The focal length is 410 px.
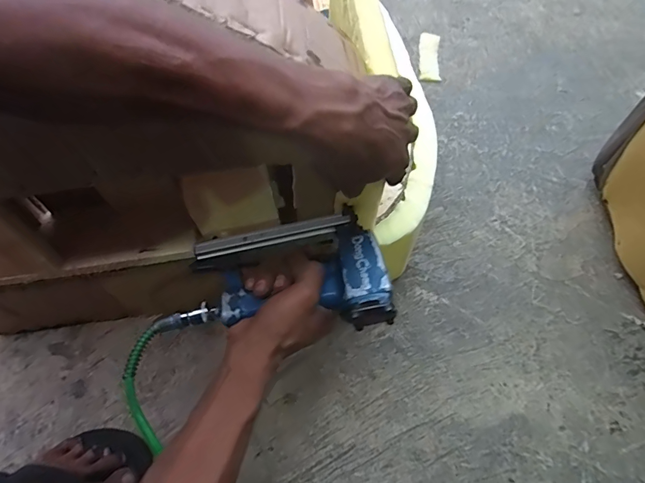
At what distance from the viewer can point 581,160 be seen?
803 millimetres

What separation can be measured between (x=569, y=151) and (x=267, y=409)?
0.739 meters

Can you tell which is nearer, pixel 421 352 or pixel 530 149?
pixel 421 352

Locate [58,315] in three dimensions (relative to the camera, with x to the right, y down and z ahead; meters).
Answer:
(-0.414, 0.116, 0.650)

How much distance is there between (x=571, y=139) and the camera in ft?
2.732

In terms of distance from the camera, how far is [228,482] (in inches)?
13.14

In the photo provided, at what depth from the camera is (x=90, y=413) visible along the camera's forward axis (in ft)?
1.953

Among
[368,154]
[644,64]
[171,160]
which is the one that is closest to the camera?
[368,154]

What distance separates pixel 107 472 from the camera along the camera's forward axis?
0.536 m

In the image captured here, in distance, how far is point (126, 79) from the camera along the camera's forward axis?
0.210m

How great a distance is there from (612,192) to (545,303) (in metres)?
0.211

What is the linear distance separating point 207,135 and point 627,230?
2.143 ft

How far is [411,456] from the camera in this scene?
558 mm

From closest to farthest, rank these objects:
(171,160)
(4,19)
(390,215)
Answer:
(4,19), (171,160), (390,215)

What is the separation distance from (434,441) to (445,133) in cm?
57.8

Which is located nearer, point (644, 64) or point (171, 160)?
point (171, 160)

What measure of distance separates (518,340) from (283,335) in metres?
0.426

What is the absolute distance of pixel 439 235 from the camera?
72.7 cm

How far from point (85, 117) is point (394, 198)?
1.402 ft

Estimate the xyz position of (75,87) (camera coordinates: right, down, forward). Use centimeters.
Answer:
(-12.2, -7.6, 20.4)

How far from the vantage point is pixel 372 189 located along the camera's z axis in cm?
46.0

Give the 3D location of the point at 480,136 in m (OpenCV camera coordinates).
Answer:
(0.321, -0.215, 0.844)

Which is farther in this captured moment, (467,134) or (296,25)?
(467,134)
